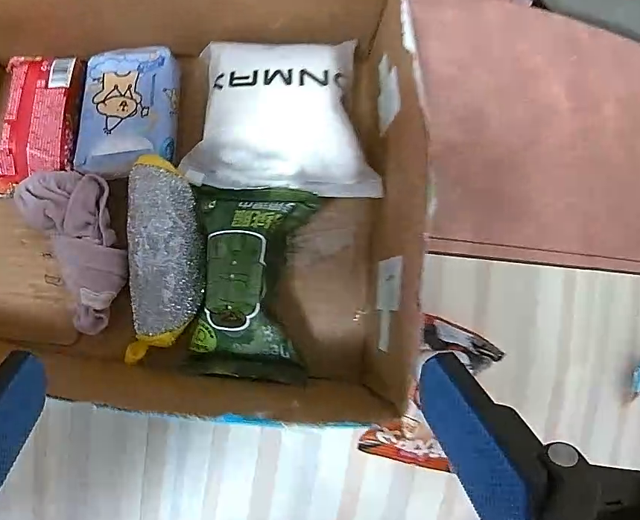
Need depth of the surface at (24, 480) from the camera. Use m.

Around 0.290 m.

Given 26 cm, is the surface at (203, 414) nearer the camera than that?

Yes.

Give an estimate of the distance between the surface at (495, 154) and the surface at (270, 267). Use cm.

Around 20.6 cm.

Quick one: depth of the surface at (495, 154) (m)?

Around 0.343 m.

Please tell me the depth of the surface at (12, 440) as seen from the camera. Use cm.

Around 8.1 cm.

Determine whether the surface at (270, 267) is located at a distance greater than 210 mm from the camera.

Yes.

